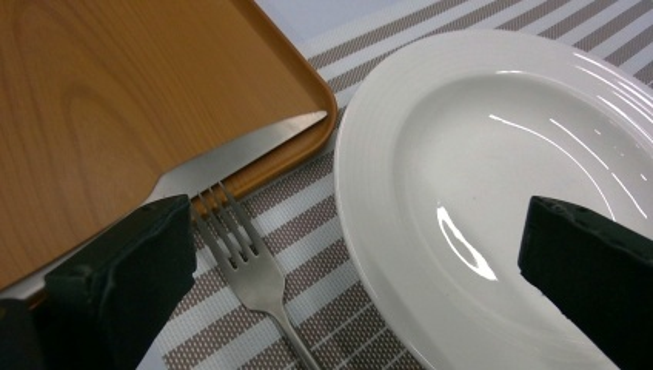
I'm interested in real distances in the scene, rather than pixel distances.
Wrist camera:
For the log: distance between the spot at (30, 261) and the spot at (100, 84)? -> Around 0.106 m.
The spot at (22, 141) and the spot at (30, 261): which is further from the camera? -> That would be the spot at (22, 141).
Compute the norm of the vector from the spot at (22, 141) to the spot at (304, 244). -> The distance is about 0.160 m.
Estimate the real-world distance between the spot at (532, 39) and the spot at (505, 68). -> About 0.028 m.
